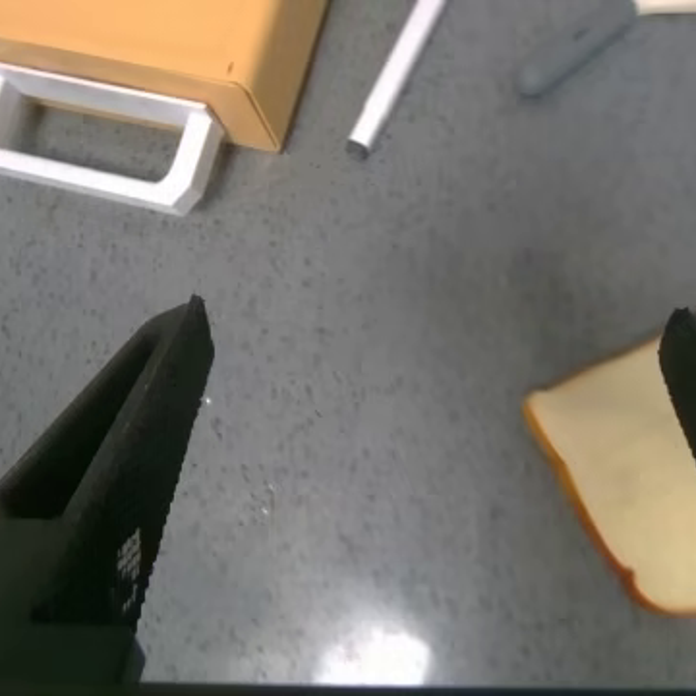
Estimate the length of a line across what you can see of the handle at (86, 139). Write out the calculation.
True size ≈ 6.0 cm
Edges: (76, 190), (98, 84)
Apparent size = √((98 − 76)² + (190 − 84)²) = 108 px
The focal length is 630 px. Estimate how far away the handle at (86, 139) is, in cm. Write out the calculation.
Distance = focal length × true size ÷ apparent size = 630 × 6.0 ÷ 108 = 35.0 cm
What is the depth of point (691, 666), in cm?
31.8
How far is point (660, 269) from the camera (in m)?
0.353
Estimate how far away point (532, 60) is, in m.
0.364
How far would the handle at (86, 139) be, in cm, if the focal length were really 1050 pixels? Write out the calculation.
Distance = focal length × true size ÷ apparent size = 1050 × 6.0 ÷ 108 = 58.3 cm
